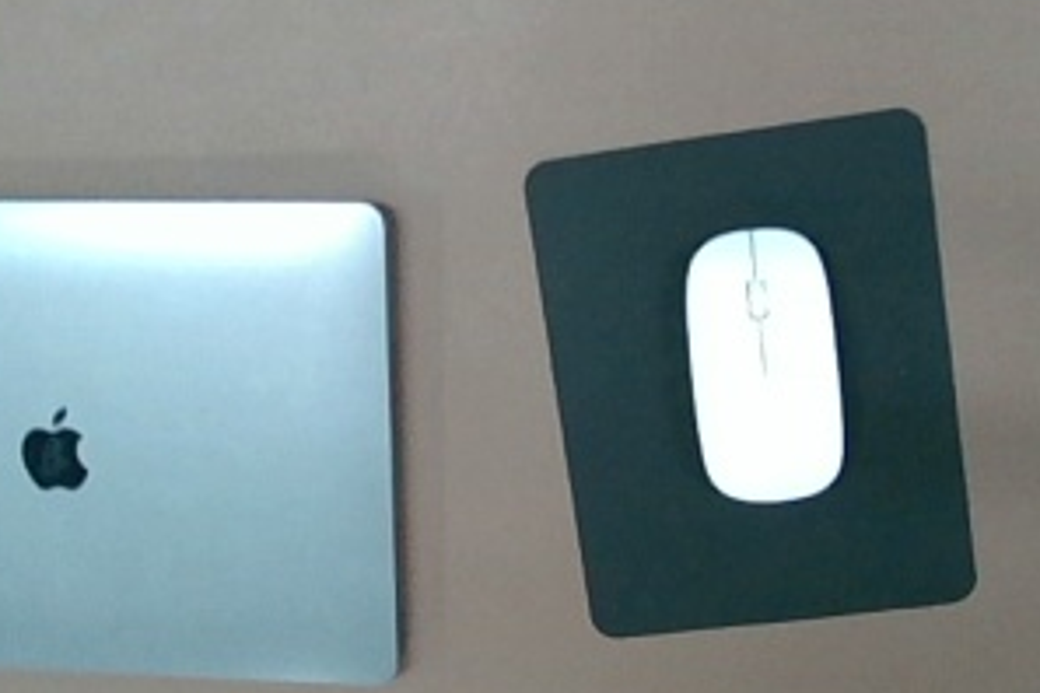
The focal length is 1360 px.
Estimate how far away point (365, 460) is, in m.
0.577
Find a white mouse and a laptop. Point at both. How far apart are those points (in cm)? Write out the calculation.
White mouse: at (761, 320), depth ≈ 53.8 cm
Laptop: at (54, 435), depth ≈ 59.1 cm
Gap in the image plane ≈ 30.5 cm
Depth gap = 59.1 − 53.8 = 5.3 cm
Straight-line distance = √(gap in the image plane² + depth gap²) = √(30.5² + 5.3²) = 31.0 cm
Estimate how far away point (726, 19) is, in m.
0.546
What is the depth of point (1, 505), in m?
0.599
